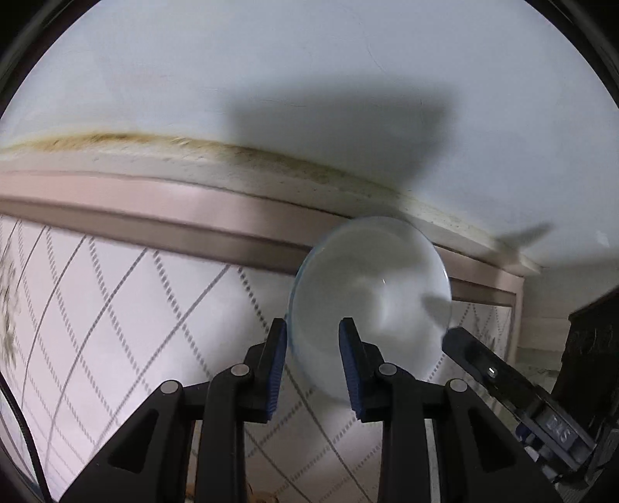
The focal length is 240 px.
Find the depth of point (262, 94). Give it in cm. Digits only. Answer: 9.5
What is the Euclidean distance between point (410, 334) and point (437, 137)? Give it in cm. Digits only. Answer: 13.1
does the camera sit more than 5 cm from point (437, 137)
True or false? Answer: true
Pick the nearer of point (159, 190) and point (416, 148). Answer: point (416, 148)
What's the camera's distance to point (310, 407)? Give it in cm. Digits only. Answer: 17.7
